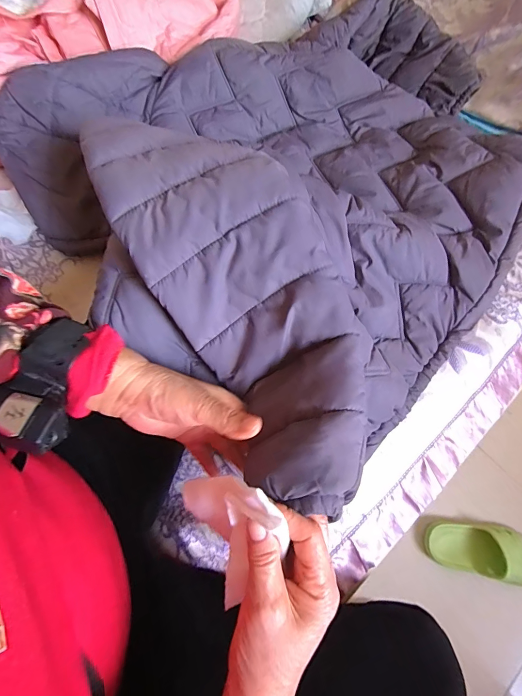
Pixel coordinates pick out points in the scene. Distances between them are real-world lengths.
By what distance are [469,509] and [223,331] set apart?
2.497ft

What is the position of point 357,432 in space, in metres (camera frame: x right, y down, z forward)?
(0.078, 0.066, 0.271)

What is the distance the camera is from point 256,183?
1.045ft

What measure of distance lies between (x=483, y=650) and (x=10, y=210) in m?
1.105

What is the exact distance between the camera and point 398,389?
414 mm

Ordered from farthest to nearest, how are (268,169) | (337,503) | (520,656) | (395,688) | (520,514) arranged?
(520,514) → (520,656) → (395,688) → (268,169) → (337,503)

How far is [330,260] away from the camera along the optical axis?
317 mm

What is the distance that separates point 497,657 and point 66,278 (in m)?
0.989

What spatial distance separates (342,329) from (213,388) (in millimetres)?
126

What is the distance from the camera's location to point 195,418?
0.912 feet

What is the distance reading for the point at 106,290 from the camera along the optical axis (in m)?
0.357

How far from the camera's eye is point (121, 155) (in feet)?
1.166

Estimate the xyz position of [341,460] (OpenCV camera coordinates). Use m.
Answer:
(0.062, 0.083, 0.259)

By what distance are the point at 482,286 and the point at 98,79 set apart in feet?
2.168

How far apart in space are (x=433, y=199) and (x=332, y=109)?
0.248m

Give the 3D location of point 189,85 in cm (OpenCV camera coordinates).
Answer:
(-11.3, -42.8, 54.8)

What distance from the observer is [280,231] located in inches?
12.10

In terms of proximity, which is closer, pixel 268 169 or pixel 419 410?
pixel 268 169

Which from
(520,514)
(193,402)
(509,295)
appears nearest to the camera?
(193,402)

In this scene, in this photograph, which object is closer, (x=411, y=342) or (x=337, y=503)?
(x=337, y=503)

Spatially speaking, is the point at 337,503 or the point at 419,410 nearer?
the point at 337,503

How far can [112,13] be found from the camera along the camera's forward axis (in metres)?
0.560

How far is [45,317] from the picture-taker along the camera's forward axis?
282mm
